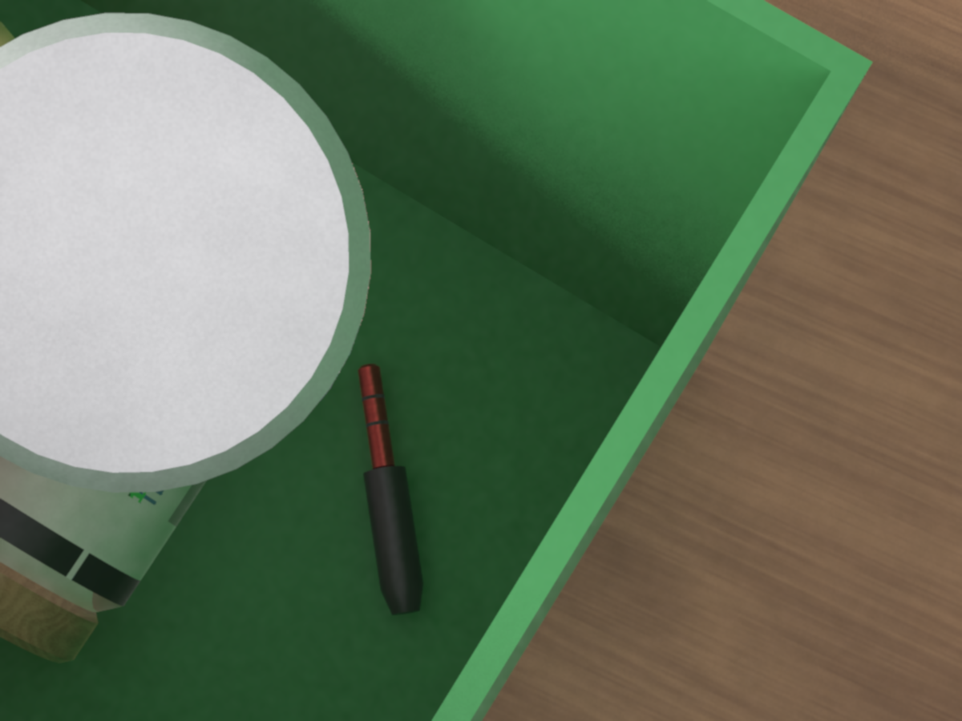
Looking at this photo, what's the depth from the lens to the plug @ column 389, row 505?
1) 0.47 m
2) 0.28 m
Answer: 1
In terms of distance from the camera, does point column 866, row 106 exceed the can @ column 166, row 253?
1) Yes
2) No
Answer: 1
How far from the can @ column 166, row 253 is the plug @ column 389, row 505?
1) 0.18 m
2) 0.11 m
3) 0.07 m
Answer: 1
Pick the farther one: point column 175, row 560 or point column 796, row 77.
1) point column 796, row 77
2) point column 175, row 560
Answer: 2
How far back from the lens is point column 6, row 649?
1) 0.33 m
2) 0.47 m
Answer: 2
